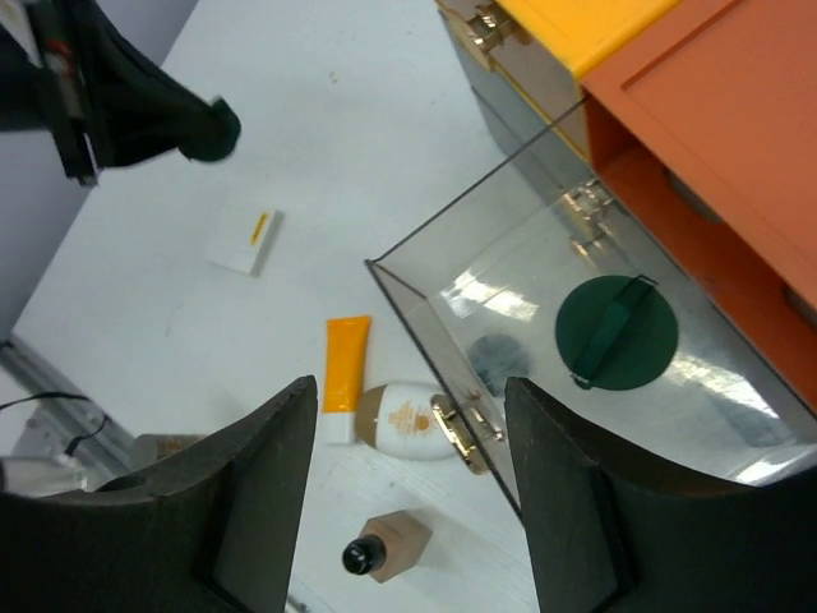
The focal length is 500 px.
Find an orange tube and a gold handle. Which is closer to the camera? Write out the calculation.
Orange tube: pixel (347, 335), depth ≈ 46.4 cm
Gold handle: pixel (483, 32), depth ≈ 25.1 cm
Compare the depths: 25.1 < 46.4
Closer: gold handle
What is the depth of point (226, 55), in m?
0.649
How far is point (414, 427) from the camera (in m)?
0.404
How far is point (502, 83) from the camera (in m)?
0.305
